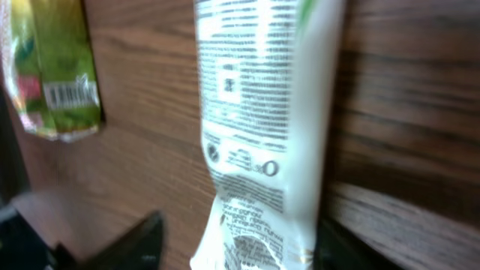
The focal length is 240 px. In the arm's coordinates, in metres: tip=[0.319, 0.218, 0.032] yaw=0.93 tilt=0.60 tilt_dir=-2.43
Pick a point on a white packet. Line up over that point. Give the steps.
White packet: pixel (267, 40)
Spot straight below the gripper: (247, 213)
Gap right in the picture ≈ 0.002 m
Gap up in the picture ≈ 0.068 m
Picture right, in the arm's axes = (cos(yaw), sin(yaw)) = (cos(0.93), sin(0.93)) = (0.598, 0.802)
Picture up, in the arm's axes = (-sin(yaw), cos(yaw)) = (-0.802, 0.598)
Move = gap right × picture right + gap up × picture up = 0.002 × (0.598, 0.802) + 0.068 × (-0.802, 0.598) = (-0.053, 0.042) m
New position = tip + move = (0.319, 0.218) + (-0.053, 0.042) = (0.266, 0.260) m
Length of the move = √((-0.053)² + 0.042²) = 0.068 m
Lined up to begin with (within 0.02 m)? 0.068 ≥ 0.02, so no
